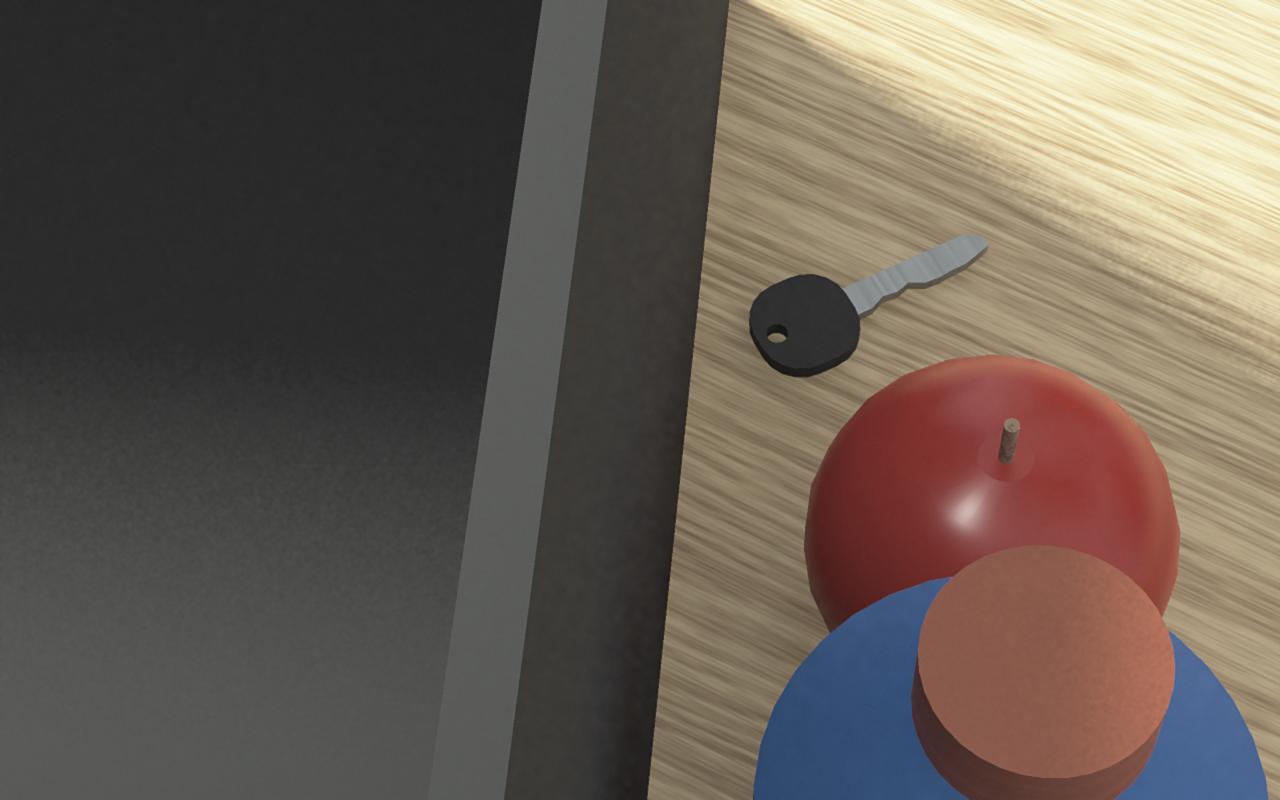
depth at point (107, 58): 22.0 inches.
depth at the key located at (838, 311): 20.7 inches.
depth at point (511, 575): 10.2 inches.
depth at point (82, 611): 19.7 inches.
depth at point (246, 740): 19.2 inches.
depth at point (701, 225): 20.6 inches.
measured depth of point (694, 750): 19.2 inches.
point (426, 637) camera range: 19.5 inches.
